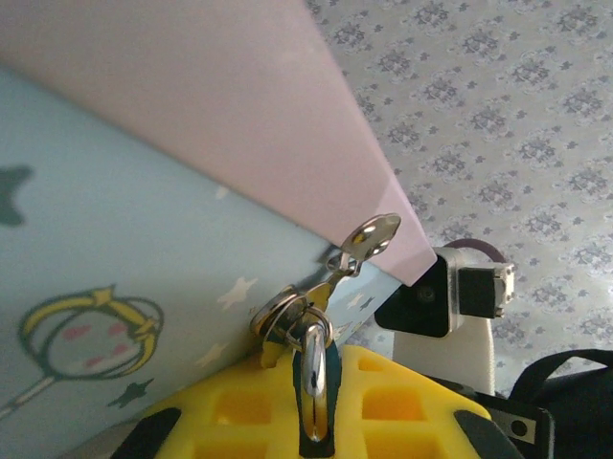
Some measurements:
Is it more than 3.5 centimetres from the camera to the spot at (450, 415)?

yes

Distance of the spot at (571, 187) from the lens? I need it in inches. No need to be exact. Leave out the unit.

22

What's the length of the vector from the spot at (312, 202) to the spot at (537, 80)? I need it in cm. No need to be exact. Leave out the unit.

64

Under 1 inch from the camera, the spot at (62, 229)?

no

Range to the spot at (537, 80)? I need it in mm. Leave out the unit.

558

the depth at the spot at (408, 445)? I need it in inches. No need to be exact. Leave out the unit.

2

